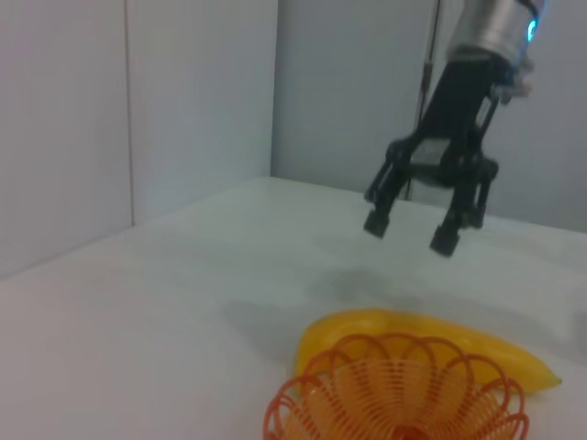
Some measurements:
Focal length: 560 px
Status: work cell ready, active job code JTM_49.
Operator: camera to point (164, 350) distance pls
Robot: 470 millimeters.
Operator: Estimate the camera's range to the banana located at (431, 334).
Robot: 454 millimeters.
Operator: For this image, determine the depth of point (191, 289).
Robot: 581 millimeters.
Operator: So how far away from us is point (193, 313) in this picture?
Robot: 534 millimeters.
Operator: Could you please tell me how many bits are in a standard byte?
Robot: Eight bits
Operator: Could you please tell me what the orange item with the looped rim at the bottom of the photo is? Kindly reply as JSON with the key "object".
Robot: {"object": "basket"}
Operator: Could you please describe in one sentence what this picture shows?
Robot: A dark robot gripper hangs above a white surface holding an orange basket and a long, curved yellow object, with pale panels behind.
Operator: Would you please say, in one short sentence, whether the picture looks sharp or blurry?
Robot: The picture looks somewhat soft and blurry.
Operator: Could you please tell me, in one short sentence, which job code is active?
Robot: The active job code is JTM_49.
